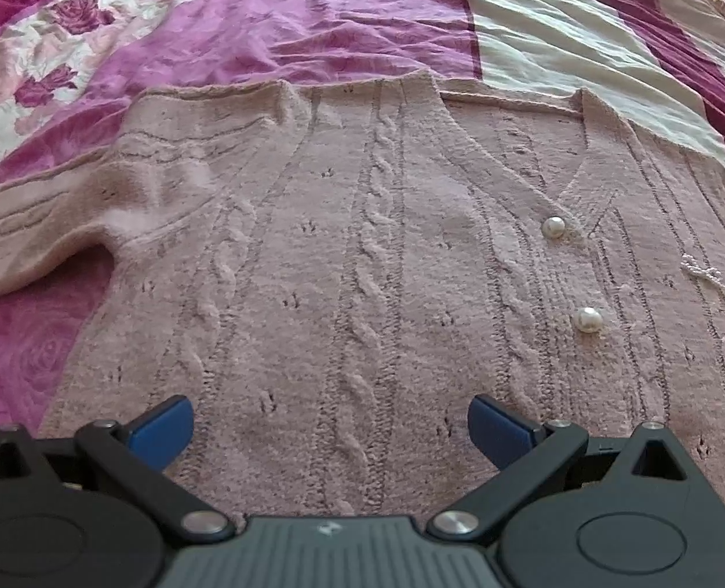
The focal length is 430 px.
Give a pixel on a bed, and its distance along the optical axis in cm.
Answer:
(324,25), 43.0 cm

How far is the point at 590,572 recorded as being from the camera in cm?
4.5

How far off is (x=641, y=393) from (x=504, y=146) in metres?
0.192

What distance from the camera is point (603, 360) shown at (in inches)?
6.92

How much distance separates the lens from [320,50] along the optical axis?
0.393 meters

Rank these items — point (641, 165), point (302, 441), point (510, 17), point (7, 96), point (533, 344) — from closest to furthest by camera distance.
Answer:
1. point (302, 441)
2. point (533, 344)
3. point (641, 165)
4. point (7, 96)
5. point (510, 17)

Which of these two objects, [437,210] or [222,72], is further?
[222,72]

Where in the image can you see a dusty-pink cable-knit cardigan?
(353, 262)

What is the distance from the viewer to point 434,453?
0.157 m

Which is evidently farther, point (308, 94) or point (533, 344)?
point (308, 94)

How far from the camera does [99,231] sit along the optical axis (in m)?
0.190

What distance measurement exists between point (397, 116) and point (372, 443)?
0.799ft

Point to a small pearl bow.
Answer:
(704,274)

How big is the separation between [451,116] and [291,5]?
0.333m

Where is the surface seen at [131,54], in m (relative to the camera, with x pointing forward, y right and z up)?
(0.404, -0.271, 0.291)

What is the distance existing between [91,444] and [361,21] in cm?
51.4

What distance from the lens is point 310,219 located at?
231 mm

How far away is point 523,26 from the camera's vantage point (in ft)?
1.459

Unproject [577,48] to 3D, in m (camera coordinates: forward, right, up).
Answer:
(0.410, 0.265, 0.293)

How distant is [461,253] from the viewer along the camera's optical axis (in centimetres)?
22.0
